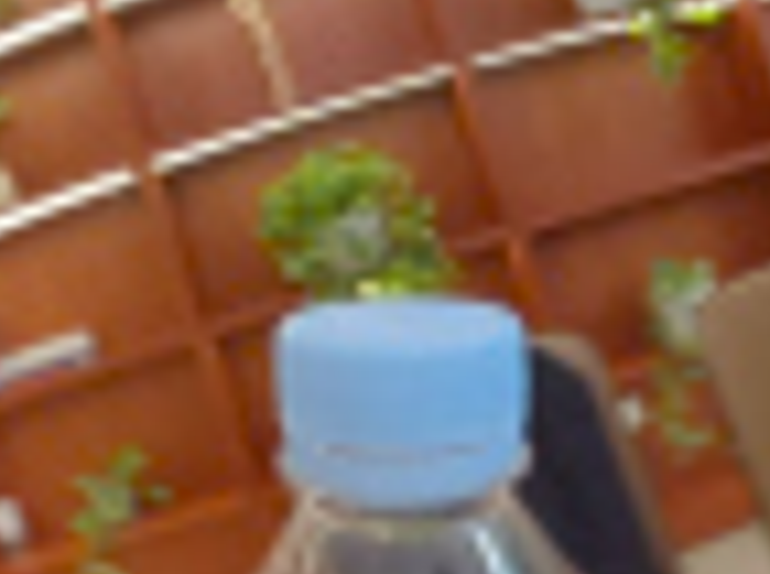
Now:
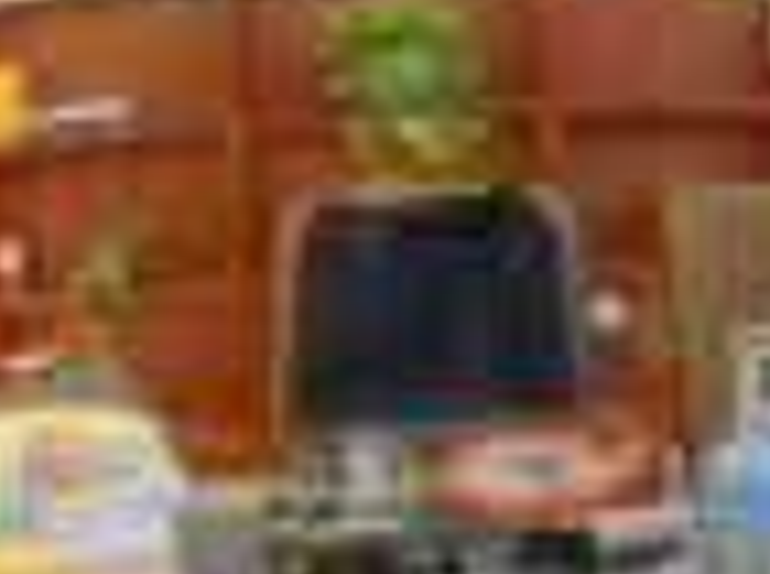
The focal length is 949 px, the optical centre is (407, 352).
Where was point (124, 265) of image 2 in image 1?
[125, 501]
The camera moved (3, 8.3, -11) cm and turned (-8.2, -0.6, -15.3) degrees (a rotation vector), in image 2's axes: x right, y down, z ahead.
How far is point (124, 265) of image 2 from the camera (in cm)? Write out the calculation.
Match in image 1: (125, 501)
Lens distortion: too large to triangulate
Estimated depth ≈ 254.8 cm
